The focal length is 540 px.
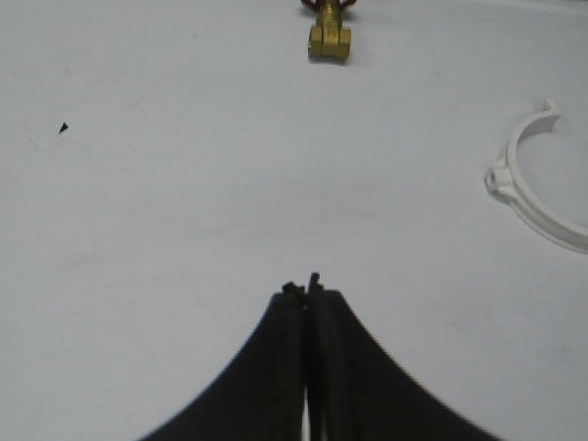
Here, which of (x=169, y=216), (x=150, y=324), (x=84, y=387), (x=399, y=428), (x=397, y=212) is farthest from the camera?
(x=397, y=212)

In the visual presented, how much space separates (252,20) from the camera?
485mm

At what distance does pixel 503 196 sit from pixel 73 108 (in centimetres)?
32.9

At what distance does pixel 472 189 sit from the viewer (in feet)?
1.345

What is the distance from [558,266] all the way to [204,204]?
25.2cm

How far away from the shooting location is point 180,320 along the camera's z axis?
0.330m

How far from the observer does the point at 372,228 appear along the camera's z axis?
14.98 inches

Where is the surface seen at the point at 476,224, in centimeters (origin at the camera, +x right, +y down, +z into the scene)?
(13.2, 0.3, 39.2)

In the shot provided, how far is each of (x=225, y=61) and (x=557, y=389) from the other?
34.4cm

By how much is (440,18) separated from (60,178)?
37.4cm

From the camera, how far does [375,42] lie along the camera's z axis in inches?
19.22

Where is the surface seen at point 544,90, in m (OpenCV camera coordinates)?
(0.223, -0.116, 0.479)

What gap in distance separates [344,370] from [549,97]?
46.6 centimetres

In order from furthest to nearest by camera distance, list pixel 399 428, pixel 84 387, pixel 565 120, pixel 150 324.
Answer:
pixel 565 120 → pixel 150 324 → pixel 84 387 → pixel 399 428

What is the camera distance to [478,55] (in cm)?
49.5

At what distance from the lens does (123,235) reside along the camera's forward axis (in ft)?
1.164

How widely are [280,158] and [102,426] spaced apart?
0.212 metres

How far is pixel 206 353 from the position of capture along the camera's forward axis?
12.64 inches

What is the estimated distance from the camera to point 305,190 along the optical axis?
0.392 metres

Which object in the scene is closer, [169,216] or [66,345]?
[66,345]

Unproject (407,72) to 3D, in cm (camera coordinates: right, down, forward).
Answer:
(10.0, -13.1, 47.2)

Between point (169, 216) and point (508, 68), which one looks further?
point (508, 68)

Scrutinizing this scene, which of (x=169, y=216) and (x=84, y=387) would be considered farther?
(x=169, y=216)
